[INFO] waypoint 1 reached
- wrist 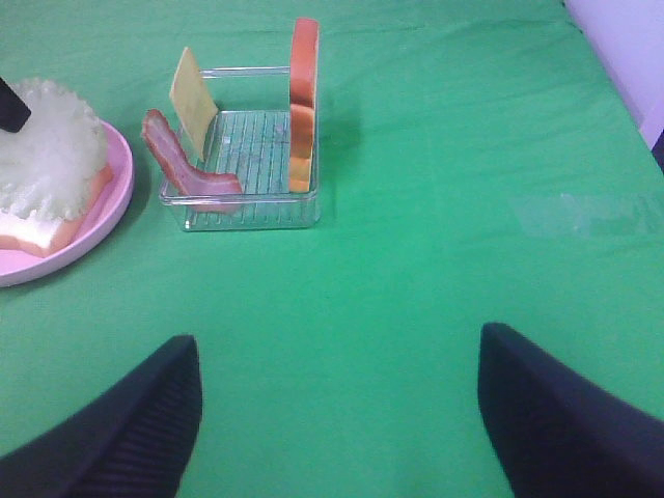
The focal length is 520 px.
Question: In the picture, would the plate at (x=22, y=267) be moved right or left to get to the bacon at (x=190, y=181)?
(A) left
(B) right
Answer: B

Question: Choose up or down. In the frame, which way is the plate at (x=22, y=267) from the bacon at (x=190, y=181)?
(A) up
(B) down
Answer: B

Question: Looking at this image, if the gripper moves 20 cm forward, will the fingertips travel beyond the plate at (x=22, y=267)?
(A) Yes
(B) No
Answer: B

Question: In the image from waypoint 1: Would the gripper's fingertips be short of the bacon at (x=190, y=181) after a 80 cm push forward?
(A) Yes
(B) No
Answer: B

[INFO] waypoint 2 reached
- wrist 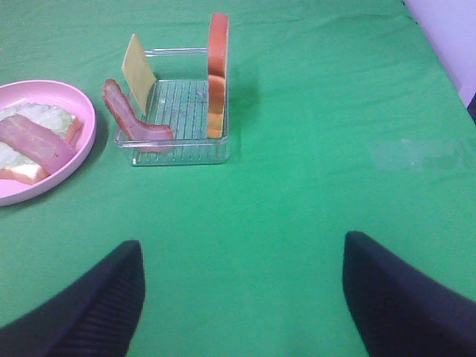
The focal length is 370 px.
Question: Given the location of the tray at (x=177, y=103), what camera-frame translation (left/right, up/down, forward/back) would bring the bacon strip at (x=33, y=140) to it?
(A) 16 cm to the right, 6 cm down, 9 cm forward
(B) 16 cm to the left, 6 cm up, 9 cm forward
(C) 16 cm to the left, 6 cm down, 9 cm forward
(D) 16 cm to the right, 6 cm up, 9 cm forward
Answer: D

